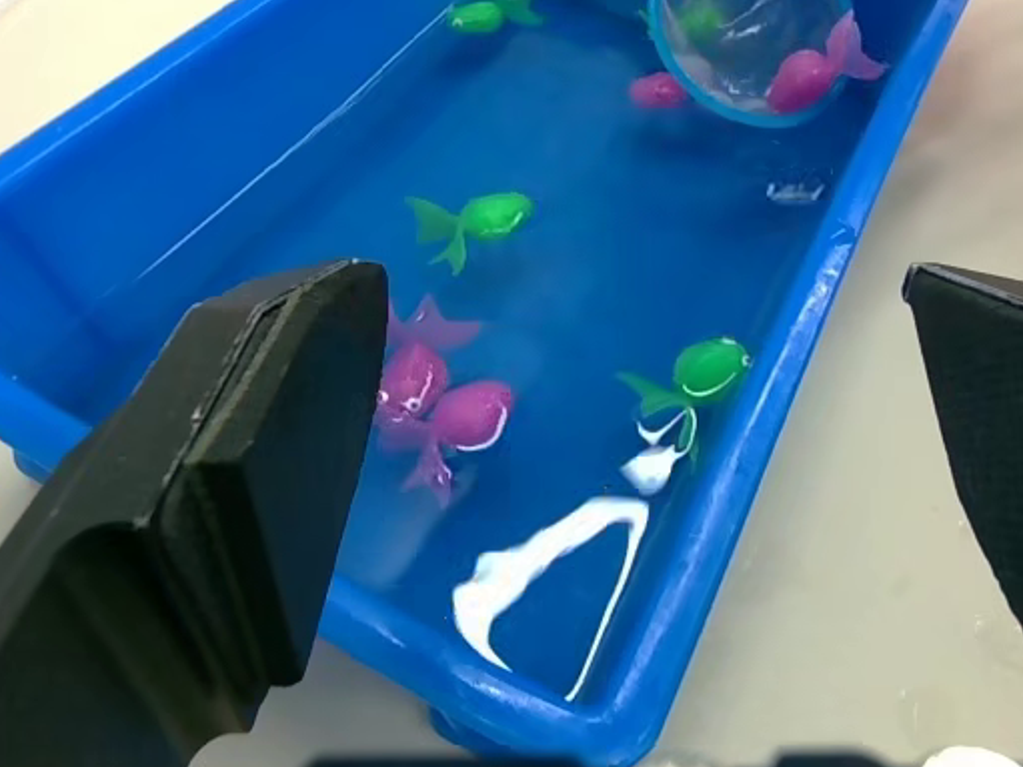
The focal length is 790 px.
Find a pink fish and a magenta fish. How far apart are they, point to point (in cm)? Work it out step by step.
Pink fish: at (809, 73), depth ≈ 27.7 cm
Magenta fish: at (471, 417), depth ≈ 21.3 cm
Offset across the image ≈ 15.7 cm
Depth offset = 27.7 - 21.3 = 6.4 cm
Straight-line distance = sqrt(offset across the image^2 + depth offset^2) = sqrt(15.7^2 + 6.4^2) = 17.0 cm
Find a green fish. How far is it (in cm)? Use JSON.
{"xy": [511, 7], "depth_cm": 33.3}
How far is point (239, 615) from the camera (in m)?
0.063
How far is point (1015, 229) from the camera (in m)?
0.301
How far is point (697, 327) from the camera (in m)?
0.240
